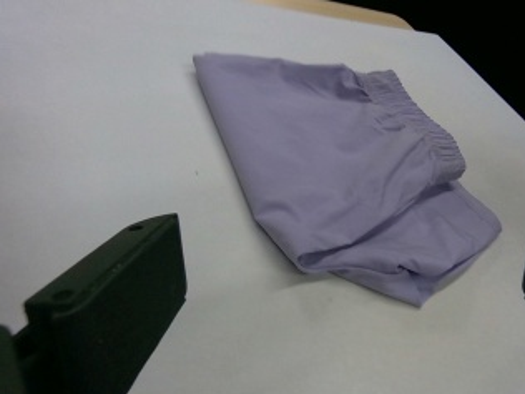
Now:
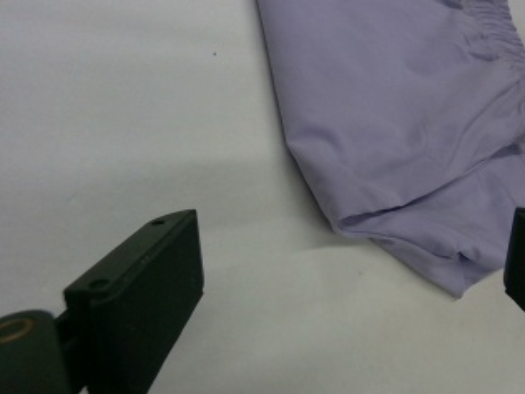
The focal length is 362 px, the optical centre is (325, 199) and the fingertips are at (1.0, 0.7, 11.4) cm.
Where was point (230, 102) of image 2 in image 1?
[211, 201]
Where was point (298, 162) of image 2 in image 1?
[265, 229]
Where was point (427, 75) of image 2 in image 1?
[354, 151]
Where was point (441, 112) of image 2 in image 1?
[364, 172]
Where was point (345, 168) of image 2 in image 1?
[298, 225]
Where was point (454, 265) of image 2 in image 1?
[405, 279]
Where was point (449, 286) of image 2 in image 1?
[406, 297]
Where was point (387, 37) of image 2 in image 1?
[318, 133]
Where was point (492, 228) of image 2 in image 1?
[431, 246]
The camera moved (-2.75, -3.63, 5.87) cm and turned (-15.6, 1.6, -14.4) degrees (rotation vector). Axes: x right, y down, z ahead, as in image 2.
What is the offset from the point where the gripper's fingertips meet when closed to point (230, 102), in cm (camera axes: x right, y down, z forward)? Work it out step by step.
Match in image 1: (211, 201)
Lens distortion: small
Corrected for the turn = (211, 201) rotated by (15.6, -1.6, 14.4) degrees = (210, 69)
Parallax in y = 69 - 102 = -33 px
Pixels from centre = 69 - 199 = -130 px
Depth = (focal length * move down - pixels from centre * move ahead) / parallax = (362 * (-3.63) - (-130) * 5.87) / (-33) = (-1314.06 - (-763.1)) / (-33) = -550.96 / (-33) = 16.7 cm
Right of the camera = (x - centre x) * depth / focal length = (230 - 325) * 16.7 / 362 = -4.4 cm
Down from the camera = (y - centre y) * depth / focal length = (102 - 199) * 16.7 / 362 = -4.5 cm
Offset = (right, down, depth) - fingertips = (-4.4, -4.5, 16.7) - (1.0, 0.7, 11.4) = (-5.4, -5.2, 5.3) cm
Between the fingers? no
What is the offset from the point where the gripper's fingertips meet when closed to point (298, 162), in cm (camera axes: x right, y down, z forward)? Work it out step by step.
Match in image 1: (265, 229)
Lens distortion: small
Corrected for the turn = (265, 229) rotated by (15.6, -1.6, 14.4) degrees = (260, 113)
Parallax in y = 113 - 162 = -49 px
Pixels from centre = 113 - 199 = -86 px
Depth = (focal length * move down - pixels from centre * move ahead) / parallax = (362 * (-3.63) - (-86) * 5.87) / (-49) = (-1314.06 - (-504.82)) / (-49) = -809.24 / (-49) = 16.5 cm
Right of the camera = (x - centre x) * depth / focal length = (298 - 325) * 16.5 / 362 = -1.2 cm
Down from the camera = (y - centre y) * depth / focal length = (162 - 199) * 16.5 / 362 = -1.7 cm
Offset = (right, down, depth) - fingertips = (-1.2, -1.7, 16.5) - (1.0, 0.7, 11.4) = (-2.2, -2.4, 5.1) cm
Between the fingers? no
